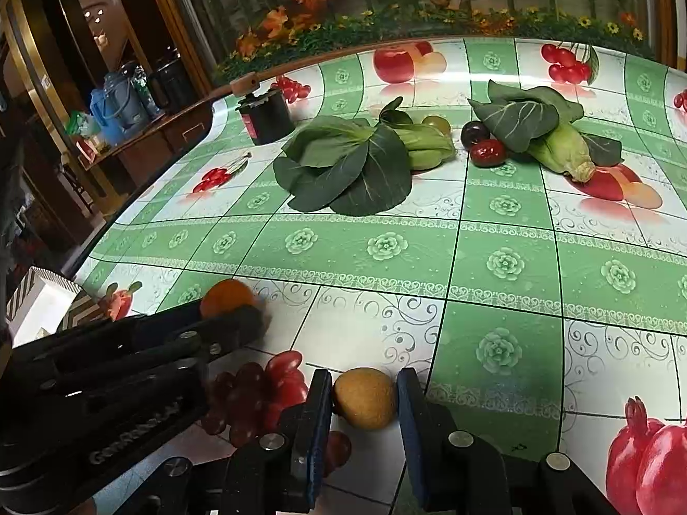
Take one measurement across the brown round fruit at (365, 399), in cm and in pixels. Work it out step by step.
Physical size ~ 2.2 cm
Endpoints: (365, 367), (365, 429)
Size in the image = 429 - 367 = 62 px
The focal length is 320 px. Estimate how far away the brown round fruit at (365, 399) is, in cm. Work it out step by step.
Distance = focal length * physical size / size in the image = 320 * 2.2 / 62 = 11.4 cm
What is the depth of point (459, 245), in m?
0.170
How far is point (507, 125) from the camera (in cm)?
19.0
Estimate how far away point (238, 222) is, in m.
0.241
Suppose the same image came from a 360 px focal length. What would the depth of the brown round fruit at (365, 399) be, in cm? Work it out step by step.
Distance = focal length * physical size / size in the image = 360 * 2.2 / 62 = 12.8 cm
